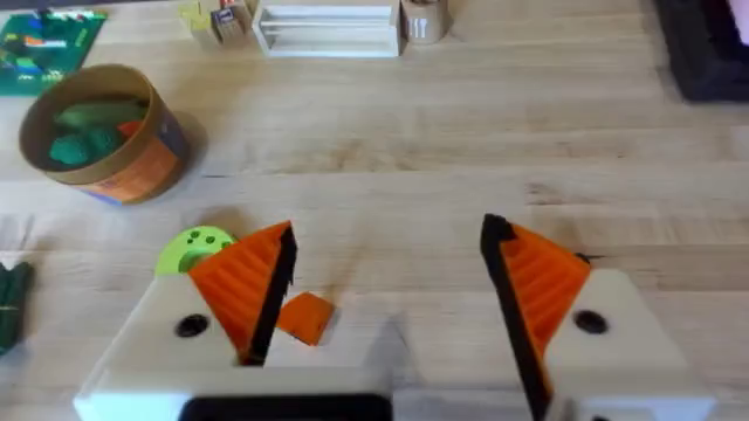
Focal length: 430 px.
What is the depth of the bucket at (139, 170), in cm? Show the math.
Actual span ≈ 15.5 cm
Edge pixels: (60, 80), (142, 200)
Apparent span = √((142 − 60)² + (200 − 80)²) = 145 px
Depth = focal length × actual span ÷ apparent span = 430 × 15.5 ÷ 145 = 46.0 cm
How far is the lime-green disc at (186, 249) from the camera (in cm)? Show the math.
Actual span ≈ 7.7 cm
Edge pixels: (154, 270), (221, 228)
Apparent span = √((221 − 154)² + (270 − 228)²) = 79 px
Depth = focal length × actual span ÷ apparent span = 430 × 7.7 ÷ 79 = 41.9 cm
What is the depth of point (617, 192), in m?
0.450
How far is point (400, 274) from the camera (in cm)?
43.2
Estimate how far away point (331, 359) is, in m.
0.405
